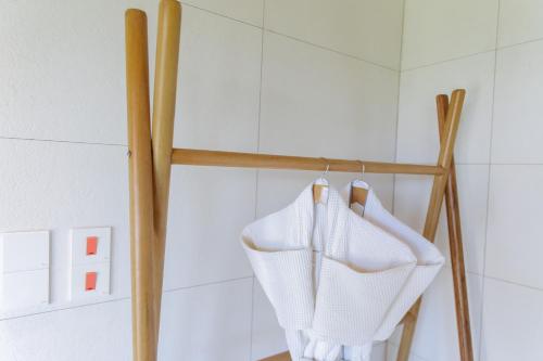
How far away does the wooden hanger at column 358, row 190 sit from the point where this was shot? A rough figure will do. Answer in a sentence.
The distance between the lens and the wooden hanger at column 358, row 190 is 5 ft.
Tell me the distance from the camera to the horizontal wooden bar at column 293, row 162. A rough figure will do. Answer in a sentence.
The horizontal wooden bar at column 293, row 162 has a depth from the camera of 4 ft.
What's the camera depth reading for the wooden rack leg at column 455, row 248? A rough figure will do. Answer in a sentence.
The camera depth at the wooden rack leg at column 455, row 248 is 5 ft.
